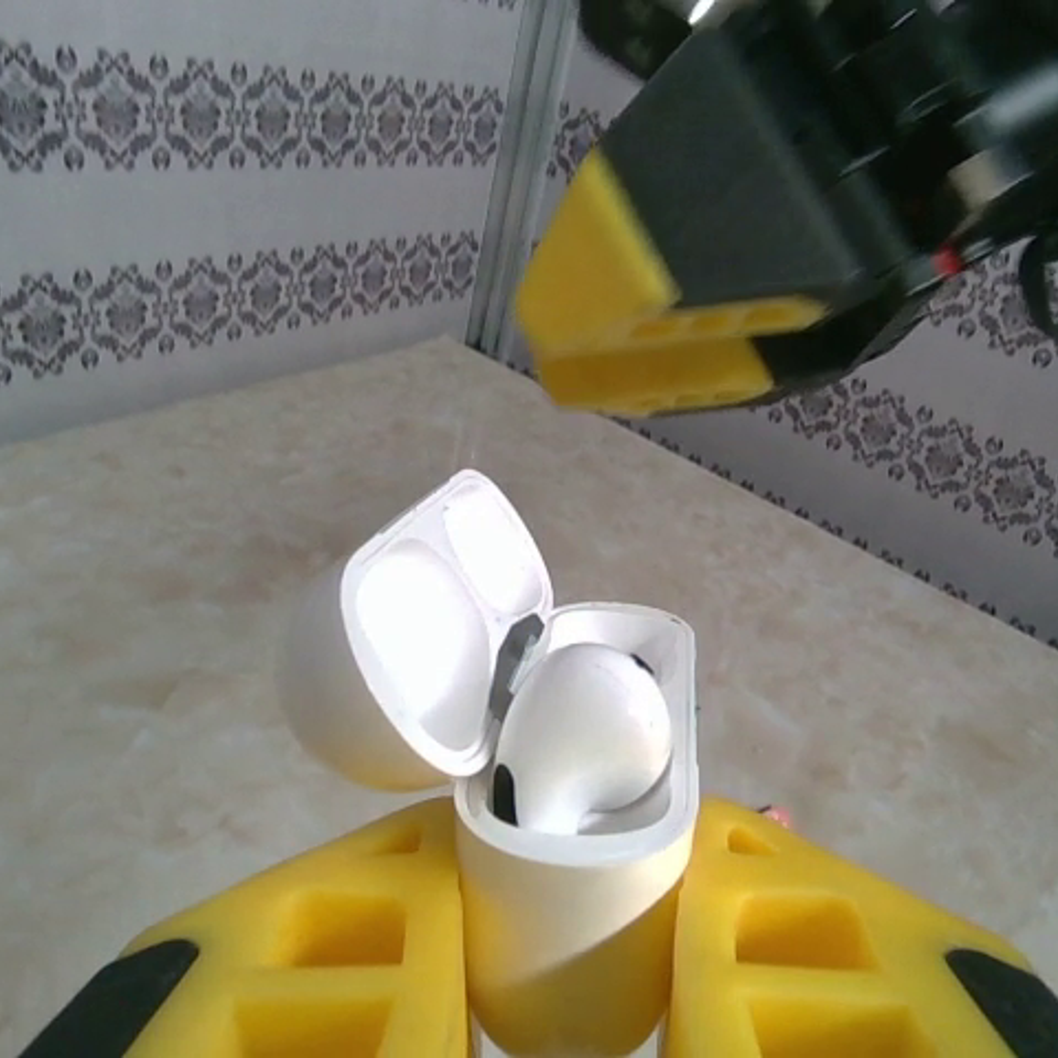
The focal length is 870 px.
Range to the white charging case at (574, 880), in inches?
It's 2.7 inches away.
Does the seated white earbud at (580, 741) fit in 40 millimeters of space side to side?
Yes.
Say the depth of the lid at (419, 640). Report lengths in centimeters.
8.0 centimeters, roughly.
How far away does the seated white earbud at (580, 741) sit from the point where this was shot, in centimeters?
The camera is 7.4 centimeters from the seated white earbud at (580, 741).
